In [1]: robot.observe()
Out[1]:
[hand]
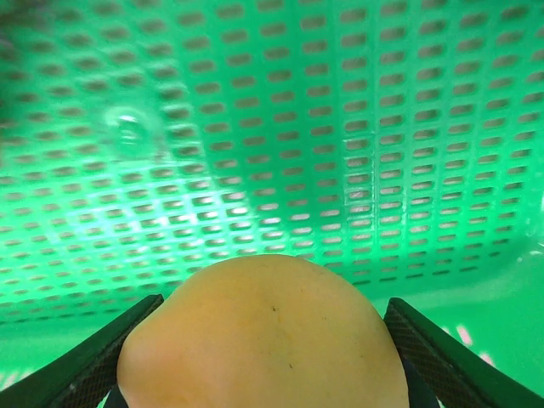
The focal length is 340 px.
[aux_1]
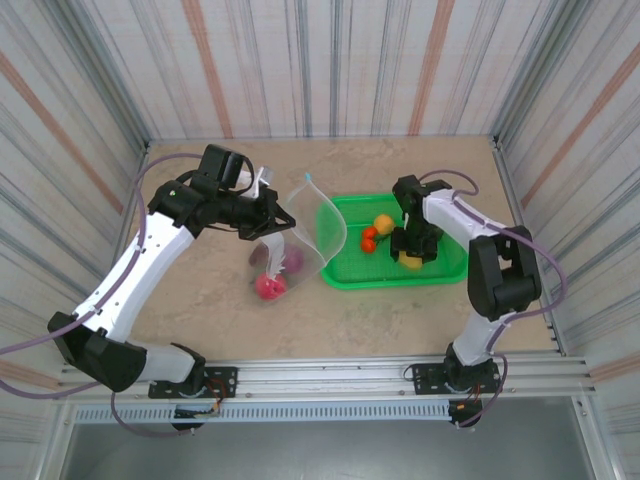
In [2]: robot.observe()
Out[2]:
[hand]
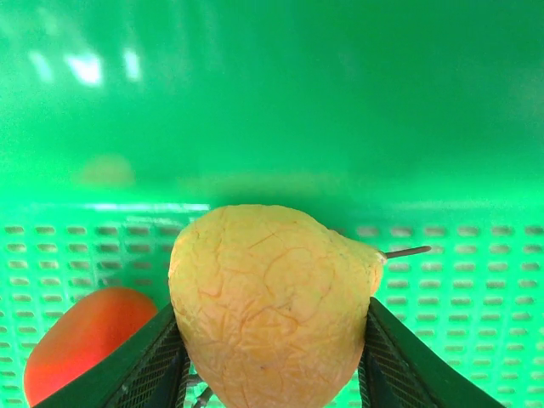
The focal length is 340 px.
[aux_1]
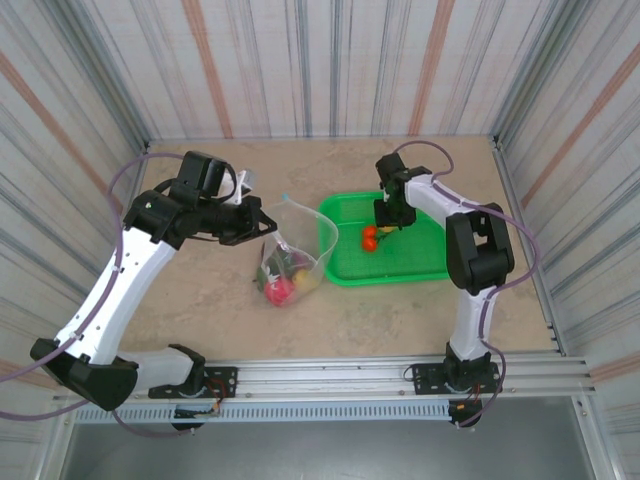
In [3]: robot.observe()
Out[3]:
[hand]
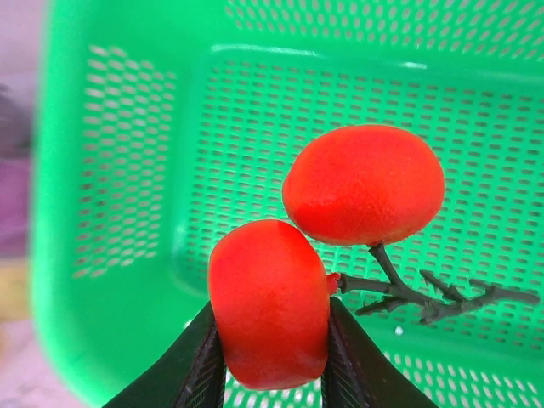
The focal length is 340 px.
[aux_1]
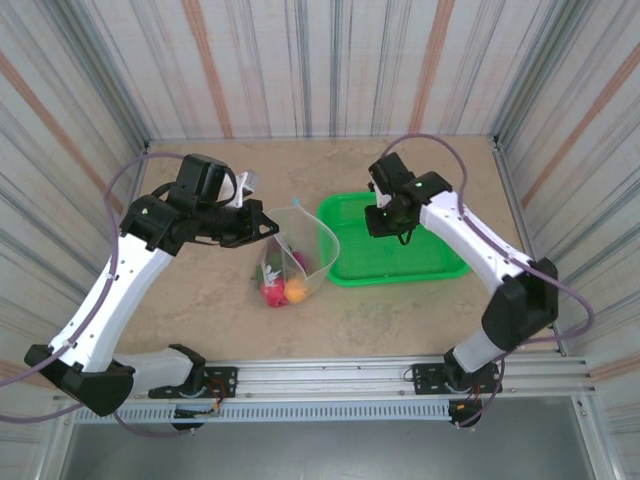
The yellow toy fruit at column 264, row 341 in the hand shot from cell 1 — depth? 2.9 in
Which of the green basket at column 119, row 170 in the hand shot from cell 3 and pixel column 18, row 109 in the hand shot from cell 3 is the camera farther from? pixel column 18, row 109 in the hand shot from cell 3
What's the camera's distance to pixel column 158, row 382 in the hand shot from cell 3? 2.1 in
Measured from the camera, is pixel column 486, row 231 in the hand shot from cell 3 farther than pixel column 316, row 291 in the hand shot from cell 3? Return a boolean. true
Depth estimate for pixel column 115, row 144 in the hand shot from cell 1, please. 4.6 in
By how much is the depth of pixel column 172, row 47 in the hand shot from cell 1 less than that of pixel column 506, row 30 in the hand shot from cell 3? 3.2 in
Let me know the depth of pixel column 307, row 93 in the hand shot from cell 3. 9.4 in
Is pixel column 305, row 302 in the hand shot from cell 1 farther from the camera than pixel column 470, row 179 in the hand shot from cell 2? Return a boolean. false
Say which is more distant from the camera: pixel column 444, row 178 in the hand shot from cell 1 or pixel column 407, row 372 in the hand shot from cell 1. pixel column 444, row 178 in the hand shot from cell 1
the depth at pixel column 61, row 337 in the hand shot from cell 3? 7.2 in
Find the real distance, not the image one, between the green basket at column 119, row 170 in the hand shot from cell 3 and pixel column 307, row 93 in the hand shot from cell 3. 5.4 in
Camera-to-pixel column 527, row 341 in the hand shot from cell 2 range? 5.0 in
